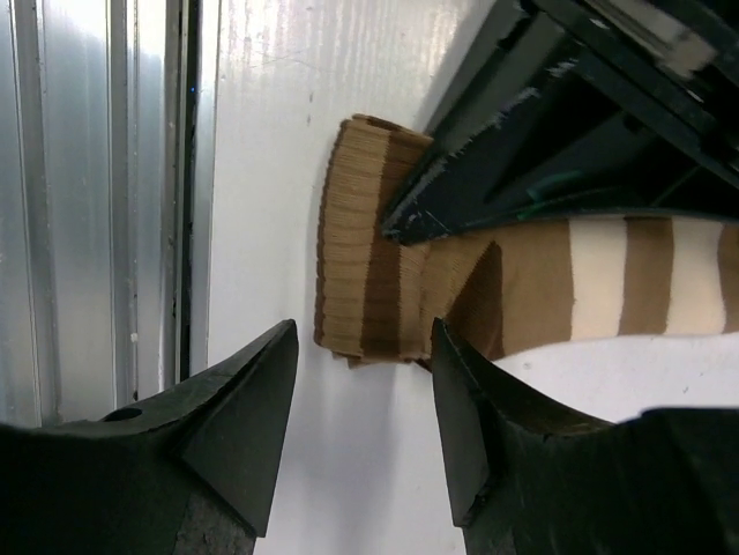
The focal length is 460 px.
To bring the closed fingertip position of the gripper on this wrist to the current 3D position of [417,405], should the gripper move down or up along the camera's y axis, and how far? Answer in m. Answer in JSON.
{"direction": "down", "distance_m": 0.039}

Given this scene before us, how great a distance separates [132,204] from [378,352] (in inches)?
4.17

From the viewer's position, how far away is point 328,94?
0.165 m

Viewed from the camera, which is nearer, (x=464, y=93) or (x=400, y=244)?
(x=464, y=93)

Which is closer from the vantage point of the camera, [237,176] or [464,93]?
[464,93]

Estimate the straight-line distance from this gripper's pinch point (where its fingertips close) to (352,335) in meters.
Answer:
0.017

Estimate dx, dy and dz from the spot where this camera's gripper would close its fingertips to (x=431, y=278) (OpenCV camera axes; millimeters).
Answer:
(25, -17, 26)

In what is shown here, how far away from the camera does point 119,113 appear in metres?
0.158

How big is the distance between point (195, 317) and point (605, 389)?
0.183 meters

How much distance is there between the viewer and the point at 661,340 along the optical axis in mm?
203

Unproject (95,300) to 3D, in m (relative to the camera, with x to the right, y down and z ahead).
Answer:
(-0.110, 0.010, 0.174)

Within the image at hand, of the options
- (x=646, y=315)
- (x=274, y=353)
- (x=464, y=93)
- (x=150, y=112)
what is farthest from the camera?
(x=646, y=315)

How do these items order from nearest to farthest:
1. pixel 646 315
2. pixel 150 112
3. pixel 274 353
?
pixel 274 353, pixel 150 112, pixel 646 315

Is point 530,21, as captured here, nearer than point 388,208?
Yes

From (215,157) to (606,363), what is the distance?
187 millimetres

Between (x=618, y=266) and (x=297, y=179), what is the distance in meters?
0.133

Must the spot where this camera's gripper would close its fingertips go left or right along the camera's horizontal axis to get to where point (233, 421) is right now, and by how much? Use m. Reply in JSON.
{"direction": "left", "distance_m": 0.022}

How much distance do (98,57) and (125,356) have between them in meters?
0.111

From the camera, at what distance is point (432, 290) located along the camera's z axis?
175 millimetres

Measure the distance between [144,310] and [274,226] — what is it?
6.1 centimetres

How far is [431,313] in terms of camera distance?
17.6cm

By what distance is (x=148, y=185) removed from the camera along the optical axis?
0.543 feet

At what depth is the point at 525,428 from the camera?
62mm

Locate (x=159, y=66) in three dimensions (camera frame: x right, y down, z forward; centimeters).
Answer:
(-7.6, -7.2, 15.6)

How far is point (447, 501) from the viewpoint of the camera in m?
0.215

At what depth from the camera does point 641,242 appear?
182 millimetres

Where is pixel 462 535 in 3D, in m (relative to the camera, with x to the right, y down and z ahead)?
(0.017, 0.054, 0.093)
